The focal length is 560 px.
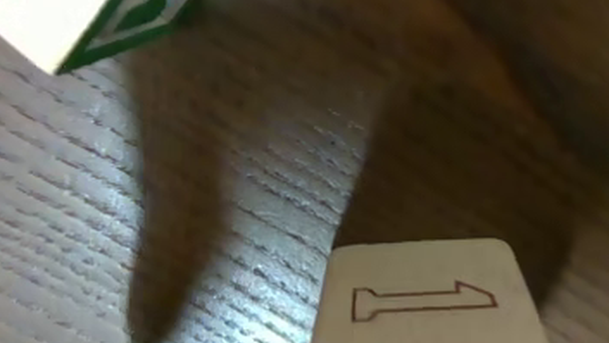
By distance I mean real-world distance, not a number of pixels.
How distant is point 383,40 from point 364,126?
0.51 inches

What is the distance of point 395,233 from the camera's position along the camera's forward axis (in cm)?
8.9

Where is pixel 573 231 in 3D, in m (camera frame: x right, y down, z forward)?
(0.043, 0.010, 0.085)

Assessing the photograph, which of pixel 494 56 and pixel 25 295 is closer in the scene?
pixel 494 56

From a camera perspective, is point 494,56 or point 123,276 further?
point 123,276

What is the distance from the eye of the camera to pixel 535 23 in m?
0.074

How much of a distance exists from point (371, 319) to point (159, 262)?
0.041m

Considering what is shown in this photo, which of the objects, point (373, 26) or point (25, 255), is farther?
point (25, 255)

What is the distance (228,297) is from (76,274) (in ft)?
0.086

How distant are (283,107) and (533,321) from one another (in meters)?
0.046

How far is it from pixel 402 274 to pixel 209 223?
0.033 m

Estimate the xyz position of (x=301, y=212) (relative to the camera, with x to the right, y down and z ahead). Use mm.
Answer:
(0, 7, 90)

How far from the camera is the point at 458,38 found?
0.077 metres

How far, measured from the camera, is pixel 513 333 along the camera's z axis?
0.215 ft

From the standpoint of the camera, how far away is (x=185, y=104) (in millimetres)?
86

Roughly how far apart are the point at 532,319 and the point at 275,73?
0.049 meters

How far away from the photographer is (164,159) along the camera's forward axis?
0.295 feet

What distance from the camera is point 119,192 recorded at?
9.3 cm

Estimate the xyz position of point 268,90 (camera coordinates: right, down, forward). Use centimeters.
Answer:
(-0.5, -1.2, 8.4)

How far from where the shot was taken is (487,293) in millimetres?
73

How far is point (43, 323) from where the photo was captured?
105 mm
